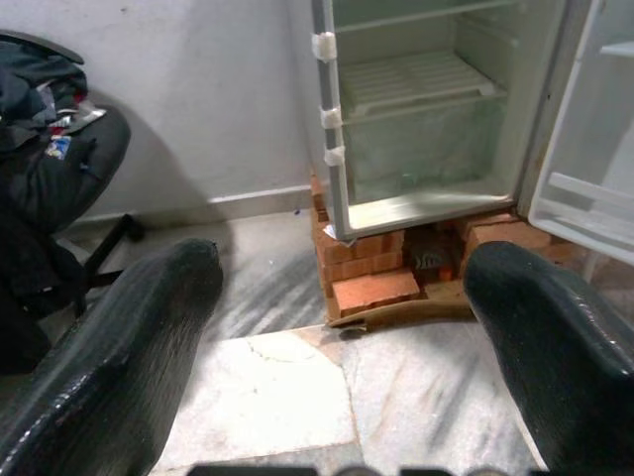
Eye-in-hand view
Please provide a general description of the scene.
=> An open refrigerator stands raised on reddish bricks beside a pale wall. To the left, a dark chair is piled with dark fabric items and other belongings. Two black gripper fingers extend into the foreground above a stone-patterned floor.
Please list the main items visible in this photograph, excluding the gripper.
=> Refrigerator, bricks, chair, dark clothing or bags
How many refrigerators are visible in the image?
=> There is one refrigerator in the image.
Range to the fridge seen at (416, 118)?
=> about 34 inches
